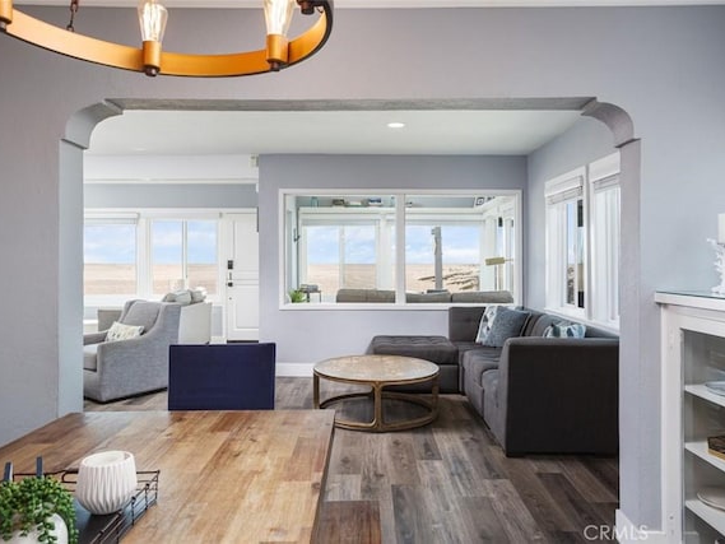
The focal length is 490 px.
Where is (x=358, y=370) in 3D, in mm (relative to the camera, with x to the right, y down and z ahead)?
(-29, 785, 3905)

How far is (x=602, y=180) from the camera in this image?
12.6 ft

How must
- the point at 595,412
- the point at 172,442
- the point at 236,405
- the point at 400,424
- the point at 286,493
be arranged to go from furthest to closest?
the point at 400,424
the point at 595,412
the point at 236,405
the point at 172,442
the point at 286,493

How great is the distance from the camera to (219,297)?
27.2ft

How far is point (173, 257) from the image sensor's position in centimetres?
824

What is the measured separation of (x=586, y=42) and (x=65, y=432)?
2.53 meters

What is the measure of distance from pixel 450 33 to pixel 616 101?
0.78 metres

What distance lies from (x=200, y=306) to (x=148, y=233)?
7.23 feet

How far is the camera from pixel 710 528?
193 centimetres

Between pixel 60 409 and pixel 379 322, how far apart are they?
149 inches

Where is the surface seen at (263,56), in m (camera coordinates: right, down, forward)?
(-0.29, -0.62, 1.42)

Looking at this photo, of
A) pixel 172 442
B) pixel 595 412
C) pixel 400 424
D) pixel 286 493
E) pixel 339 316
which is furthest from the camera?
pixel 339 316

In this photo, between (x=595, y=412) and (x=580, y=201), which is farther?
(x=580, y=201)

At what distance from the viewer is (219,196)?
8.18 metres

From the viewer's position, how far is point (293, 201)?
590 centimetres

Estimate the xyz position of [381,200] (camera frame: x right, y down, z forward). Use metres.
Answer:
(0.23, -0.87, 5.93)

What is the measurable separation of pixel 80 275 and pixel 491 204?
15.4 ft

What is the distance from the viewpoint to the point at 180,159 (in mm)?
6118

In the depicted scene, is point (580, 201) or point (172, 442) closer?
point (172, 442)

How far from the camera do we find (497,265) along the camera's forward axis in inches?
236

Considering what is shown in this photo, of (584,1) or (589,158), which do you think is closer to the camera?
(584,1)

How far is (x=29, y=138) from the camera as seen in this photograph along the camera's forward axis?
7.20 ft

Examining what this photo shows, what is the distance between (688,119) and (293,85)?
5.73 feet
